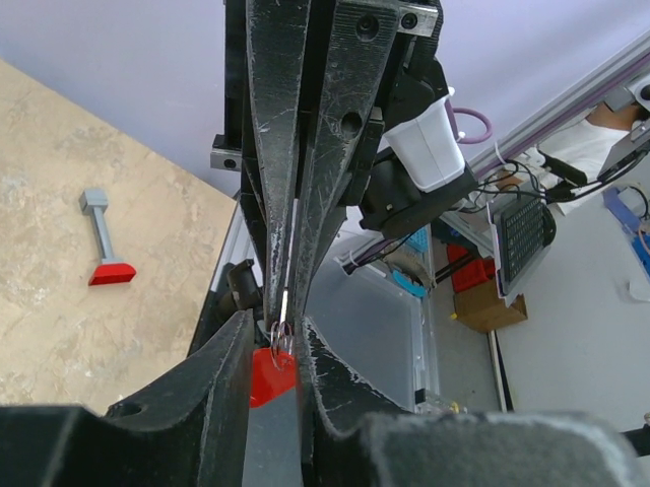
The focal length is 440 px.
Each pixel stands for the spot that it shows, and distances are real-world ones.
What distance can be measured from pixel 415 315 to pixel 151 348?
0.69m

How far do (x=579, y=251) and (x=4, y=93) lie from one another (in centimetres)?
295.3

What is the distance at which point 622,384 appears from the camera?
7.412ft

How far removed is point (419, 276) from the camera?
1222 mm

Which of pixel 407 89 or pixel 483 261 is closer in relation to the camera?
pixel 407 89

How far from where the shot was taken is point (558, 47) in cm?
68.0

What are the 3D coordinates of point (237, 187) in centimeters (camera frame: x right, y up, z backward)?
(-19.1, 12.2, -93.4)

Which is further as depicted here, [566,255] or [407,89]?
[566,255]

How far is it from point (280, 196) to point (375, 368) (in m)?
0.83

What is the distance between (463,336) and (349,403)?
294.2 cm

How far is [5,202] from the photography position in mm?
605

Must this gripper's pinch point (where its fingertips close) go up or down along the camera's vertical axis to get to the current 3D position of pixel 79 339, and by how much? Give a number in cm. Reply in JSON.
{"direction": "down", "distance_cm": 10.8}

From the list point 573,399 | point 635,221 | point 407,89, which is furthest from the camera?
point 635,221

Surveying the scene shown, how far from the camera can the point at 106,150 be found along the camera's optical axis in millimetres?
768

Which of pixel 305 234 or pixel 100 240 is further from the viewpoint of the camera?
pixel 100 240

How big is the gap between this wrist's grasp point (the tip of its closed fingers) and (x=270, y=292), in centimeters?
1.5

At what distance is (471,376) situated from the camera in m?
2.65

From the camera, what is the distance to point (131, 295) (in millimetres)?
663

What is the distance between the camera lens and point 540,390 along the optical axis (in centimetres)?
256.4

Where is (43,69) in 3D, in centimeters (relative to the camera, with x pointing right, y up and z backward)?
(-52.1, 32.2, -76.7)

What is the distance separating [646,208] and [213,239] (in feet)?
9.45

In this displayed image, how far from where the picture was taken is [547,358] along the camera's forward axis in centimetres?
261.6

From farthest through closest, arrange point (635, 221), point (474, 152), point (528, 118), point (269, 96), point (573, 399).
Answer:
point (635, 221) → point (573, 399) → point (474, 152) → point (528, 118) → point (269, 96)

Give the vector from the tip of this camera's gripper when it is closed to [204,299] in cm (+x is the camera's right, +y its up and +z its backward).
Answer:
(-19.3, -7.2, -59.9)

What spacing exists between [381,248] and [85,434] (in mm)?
964

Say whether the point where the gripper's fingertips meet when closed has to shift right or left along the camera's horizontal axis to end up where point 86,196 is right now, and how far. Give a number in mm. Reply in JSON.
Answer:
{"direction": "left", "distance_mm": 361}

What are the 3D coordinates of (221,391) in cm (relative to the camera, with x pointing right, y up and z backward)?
(-2.0, -2.9, -8.3)
